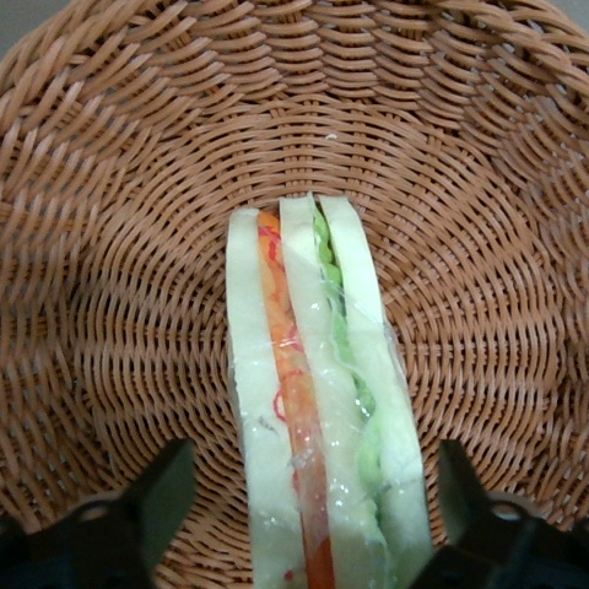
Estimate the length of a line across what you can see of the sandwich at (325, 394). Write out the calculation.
Physical span ~ 5.0 cm
Opposite edges: (234, 406), (407, 385)
Span in pixels = sqrt((407 - 234)**2 + (406 - 385)**2) = 174 px
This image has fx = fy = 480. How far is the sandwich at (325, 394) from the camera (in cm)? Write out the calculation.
Distance = focal length * physical span / span in pixels = 480 * 5.0 / 174 = 13.8 cm
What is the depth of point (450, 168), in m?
0.195
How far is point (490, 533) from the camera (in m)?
0.101
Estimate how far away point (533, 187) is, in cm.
18.9
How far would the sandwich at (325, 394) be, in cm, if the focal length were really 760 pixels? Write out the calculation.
Distance = focal length * physical span / span in pixels = 760 * 5.0 / 174 = 21.8 cm
